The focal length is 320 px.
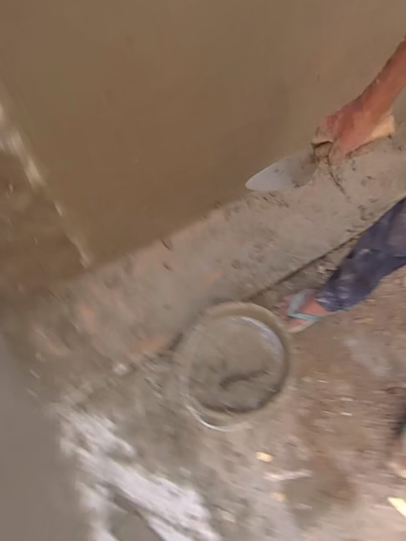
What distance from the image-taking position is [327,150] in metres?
0.598

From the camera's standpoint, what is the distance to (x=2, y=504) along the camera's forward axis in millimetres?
806

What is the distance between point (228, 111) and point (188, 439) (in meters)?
0.982

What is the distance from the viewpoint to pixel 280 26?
799mm

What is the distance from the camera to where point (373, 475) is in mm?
890

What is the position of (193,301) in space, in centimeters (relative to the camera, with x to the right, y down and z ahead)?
(-3.4, 10.8, 112.1)

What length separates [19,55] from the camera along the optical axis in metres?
0.553

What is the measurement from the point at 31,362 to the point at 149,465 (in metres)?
0.474

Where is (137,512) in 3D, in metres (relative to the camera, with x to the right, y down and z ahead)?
(-0.175, 0.647, 0.866)

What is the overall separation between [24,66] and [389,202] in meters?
1.267

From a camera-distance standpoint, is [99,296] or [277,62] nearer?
[277,62]

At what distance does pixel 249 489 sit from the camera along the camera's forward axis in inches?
35.71

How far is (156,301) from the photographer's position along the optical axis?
1103 millimetres

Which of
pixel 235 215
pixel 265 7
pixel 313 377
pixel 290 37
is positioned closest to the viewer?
pixel 265 7

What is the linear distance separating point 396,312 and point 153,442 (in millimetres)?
882

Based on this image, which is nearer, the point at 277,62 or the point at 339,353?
the point at 277,62

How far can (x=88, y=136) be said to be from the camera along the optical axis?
0.761 meters

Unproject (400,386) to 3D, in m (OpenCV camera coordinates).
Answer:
(0.593, 0.349, 0.971)

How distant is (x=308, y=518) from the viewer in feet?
2.826

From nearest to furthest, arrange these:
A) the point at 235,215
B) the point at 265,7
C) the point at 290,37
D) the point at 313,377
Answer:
1. the point at 265,7
2. the point at 290,37
3. the point at 313,377
4. the point at 235,215

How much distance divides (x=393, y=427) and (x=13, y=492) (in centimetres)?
104.9

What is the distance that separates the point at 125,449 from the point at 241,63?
112.4 cm
